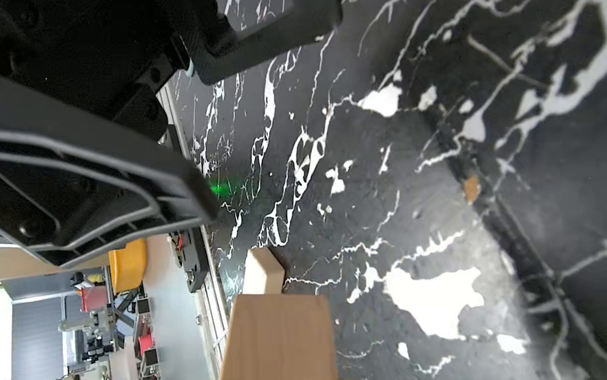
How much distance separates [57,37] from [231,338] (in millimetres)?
98

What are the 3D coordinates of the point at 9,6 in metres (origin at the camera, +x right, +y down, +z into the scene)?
(-0.079, -0.046, 0.094)

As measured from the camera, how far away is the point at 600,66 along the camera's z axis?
0.090 metres

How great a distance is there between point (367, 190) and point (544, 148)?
0.068m

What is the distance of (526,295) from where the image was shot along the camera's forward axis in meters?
0.103

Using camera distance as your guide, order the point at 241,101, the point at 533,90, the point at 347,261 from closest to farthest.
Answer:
1. the point at 533,90
2. the point at 347,261
3. the point at 241,101

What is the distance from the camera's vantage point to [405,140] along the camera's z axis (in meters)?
0.139

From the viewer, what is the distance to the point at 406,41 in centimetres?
13.8

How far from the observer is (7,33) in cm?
9.5

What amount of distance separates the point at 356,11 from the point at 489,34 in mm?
65

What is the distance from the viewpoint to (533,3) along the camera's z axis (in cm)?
10.2

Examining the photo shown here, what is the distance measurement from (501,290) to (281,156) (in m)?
0.143

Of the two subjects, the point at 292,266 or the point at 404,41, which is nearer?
the point at 404,41

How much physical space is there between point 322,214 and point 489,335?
0.094 m

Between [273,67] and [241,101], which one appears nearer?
[273,67]

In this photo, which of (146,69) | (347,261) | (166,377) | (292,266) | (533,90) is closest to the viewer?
(533,90)

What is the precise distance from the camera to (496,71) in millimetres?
111

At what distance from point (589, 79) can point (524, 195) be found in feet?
0.096

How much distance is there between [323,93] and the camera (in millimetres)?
182

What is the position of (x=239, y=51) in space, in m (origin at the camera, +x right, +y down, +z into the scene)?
(-0.023, -0.045, 0.128)

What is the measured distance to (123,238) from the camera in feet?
0.327

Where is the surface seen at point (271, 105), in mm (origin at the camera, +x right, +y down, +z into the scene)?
(-21, -49, 228)
